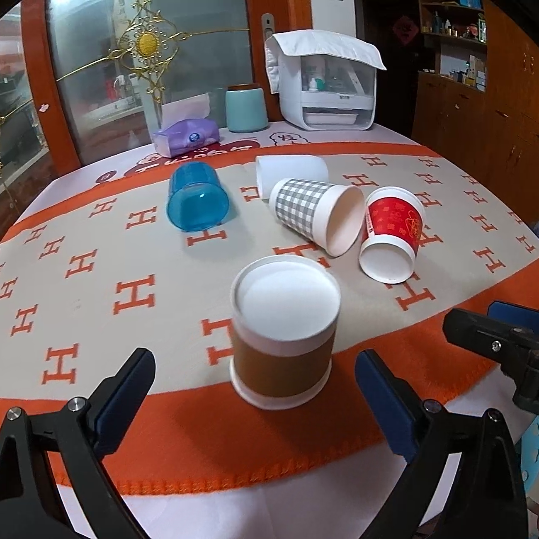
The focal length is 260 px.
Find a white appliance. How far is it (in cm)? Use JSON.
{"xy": [326, 89], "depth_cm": 49.1}
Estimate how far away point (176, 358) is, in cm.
18.9
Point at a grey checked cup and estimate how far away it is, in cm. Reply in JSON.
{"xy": [316, 214], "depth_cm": 21.8}
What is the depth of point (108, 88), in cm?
50.0
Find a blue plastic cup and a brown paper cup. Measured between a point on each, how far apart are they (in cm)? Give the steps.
Blue plastic cup: pixel (197, 199), depth ≈ 27.1 cm
Brown paper cup: pixel (283, 332), depth ≈ 10.7 cm
Offset in the image plane ≈ 13.5 cm
Depth offset = 27.1 - 10.7 = 16.4 cm
Straight-line distance = sqrt(offset in the image plane^2 + depth offset^2) = sqrt(13.5^2 + 16.4^2) = 21.2 cm
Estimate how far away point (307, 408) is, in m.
0.15
